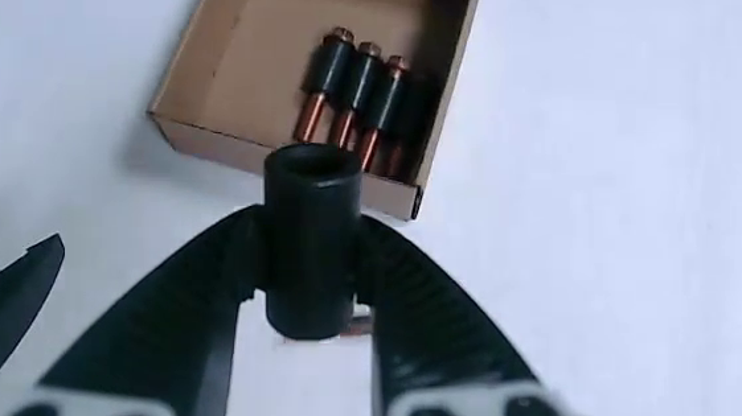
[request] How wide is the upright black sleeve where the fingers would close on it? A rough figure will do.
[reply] That'd be about 2 cm.
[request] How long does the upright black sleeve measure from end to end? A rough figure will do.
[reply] 4 cm or so.
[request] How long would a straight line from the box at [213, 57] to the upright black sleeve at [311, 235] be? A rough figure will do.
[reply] 26 cm
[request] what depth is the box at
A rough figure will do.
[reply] Depth: 37 cm.
